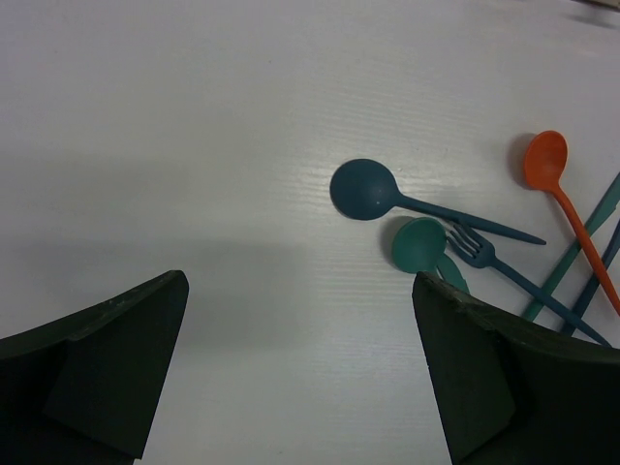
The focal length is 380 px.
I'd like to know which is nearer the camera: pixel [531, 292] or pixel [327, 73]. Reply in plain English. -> The nearer one is pixel [327, 73].
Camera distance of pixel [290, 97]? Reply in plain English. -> The depth is 24.7 centimetres.
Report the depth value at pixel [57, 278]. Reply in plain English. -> Its depth is about 23.4 centimetres.
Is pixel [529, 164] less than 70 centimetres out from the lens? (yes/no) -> Yes.
